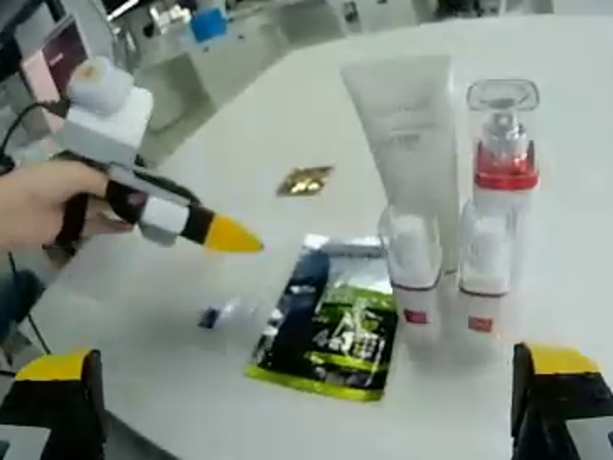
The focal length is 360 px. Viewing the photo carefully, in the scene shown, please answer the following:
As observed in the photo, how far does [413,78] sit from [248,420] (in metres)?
0.257

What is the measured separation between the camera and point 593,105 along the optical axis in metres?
0.370

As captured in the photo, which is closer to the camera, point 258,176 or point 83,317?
point 83,317

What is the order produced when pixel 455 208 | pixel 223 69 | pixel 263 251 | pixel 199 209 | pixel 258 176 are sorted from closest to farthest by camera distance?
1. pixel 455 208
2. pixel 199 209
3. pixel 263 251
4. pixel 258 176
5. pixel 223 69

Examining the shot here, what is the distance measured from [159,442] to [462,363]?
24.7cm

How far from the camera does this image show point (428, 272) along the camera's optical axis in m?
0.184

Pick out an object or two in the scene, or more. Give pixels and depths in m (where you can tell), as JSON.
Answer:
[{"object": "green-and-black pouch", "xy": [337, 324], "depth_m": 0.283}, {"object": "red collar", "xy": [502, 169], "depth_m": 0.165}, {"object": "small clear sachet", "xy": [213, 314]}, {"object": "tall white tube", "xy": [410, 152], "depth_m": 0.193}, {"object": "gold sachet", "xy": [305, 179], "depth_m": 0.469}]

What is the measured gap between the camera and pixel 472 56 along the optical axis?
629 millimetres

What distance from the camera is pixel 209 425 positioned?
248 millimetres

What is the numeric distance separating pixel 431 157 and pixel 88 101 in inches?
9.32

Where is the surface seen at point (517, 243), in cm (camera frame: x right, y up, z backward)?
(12.5, -1.1, -18.6)

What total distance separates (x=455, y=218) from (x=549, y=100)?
0.381 m

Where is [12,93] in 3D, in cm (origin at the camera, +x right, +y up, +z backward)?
(-331.9, 143.1, -278.7)

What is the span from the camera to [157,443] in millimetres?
245

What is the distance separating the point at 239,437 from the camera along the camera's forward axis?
235 mm

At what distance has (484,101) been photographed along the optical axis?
155 mm

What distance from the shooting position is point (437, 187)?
0.201m

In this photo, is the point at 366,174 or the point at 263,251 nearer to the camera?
the point at 263,251
